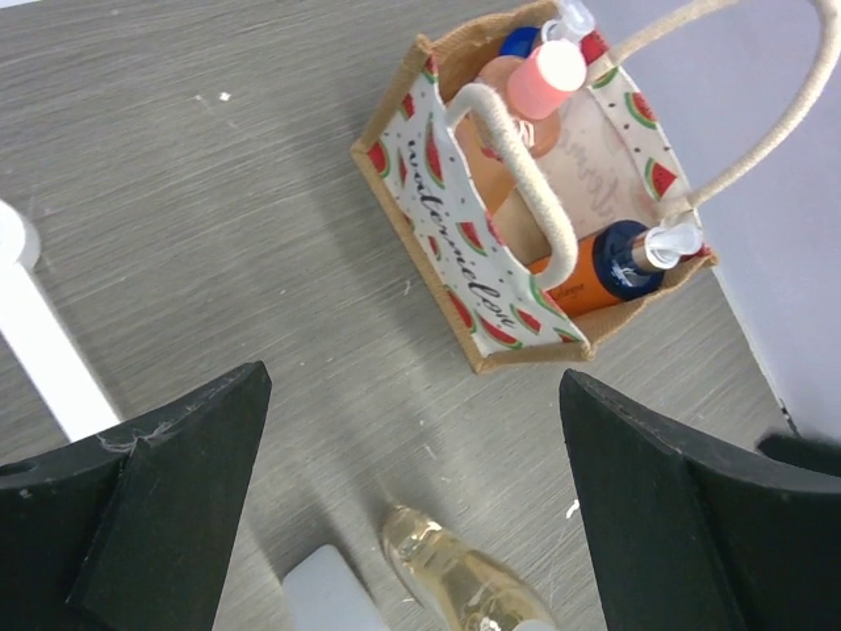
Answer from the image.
Exercise: find the lateral displacement from the fingertips to the pinkish bottle at (532, 92). Use m. Right: 0.060 m
Sideways, where's the canvas bag at (463, 292) compared to the fingertips (m)? Right: 0.034 m
How far does the TCP still need to travel forward to reach the level of the pinkish bottle at (532, 92) (m)? 0.181 m
how far forward along the gripper's axis is the canvas bag at (463, 292) relative to the finger tips
Use m. 0.188 m
